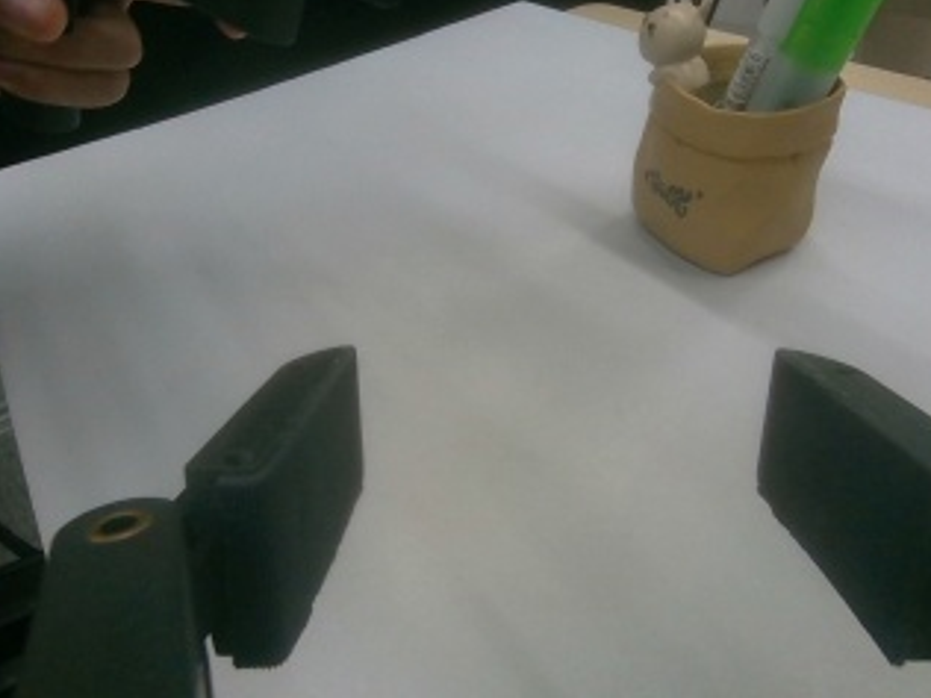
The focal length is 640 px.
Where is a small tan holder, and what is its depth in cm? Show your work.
Location: (726, 163)
Opposite edges: (634, 178), (817, 178)
Size in the image = 817 − 634 = 183 px
Actual size ≈ 7.8 cm
Distance = focal length × actual size / size in the image = 640 × 7.8 / 183 = 27.3 cm
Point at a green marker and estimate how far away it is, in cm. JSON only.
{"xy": [808, 45], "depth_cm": 22.7}
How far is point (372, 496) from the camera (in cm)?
22.0
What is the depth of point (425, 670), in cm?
17.6
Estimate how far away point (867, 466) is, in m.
0.078
